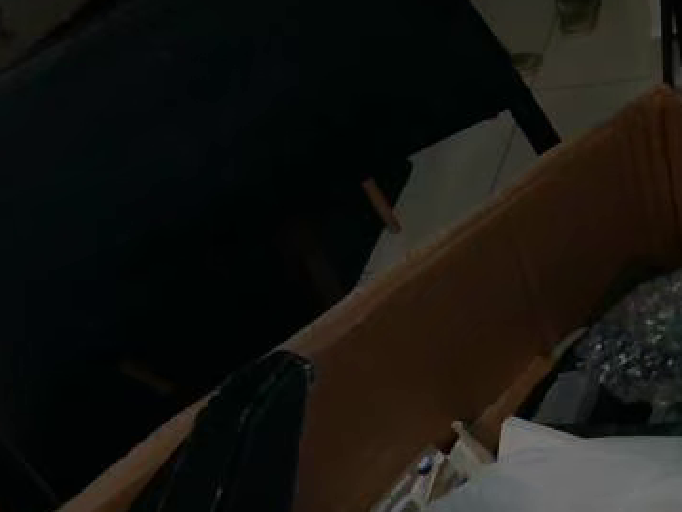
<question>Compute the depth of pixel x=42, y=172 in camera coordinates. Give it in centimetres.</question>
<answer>51.1 centimetres from the camera.</answer>
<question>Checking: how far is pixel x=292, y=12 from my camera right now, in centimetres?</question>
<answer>It's 54.6 centimetres away.</answer>
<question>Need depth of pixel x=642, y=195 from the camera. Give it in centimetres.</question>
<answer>It's about 47.6 centimetres away.</answer>
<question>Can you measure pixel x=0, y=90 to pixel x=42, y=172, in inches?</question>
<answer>Best guess: 2.3 inches.</answer>
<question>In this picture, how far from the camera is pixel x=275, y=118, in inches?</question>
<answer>The camera is 21.7 inches from pixel x=275, y=118.</answer>
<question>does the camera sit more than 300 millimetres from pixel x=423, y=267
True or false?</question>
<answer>True</answer>
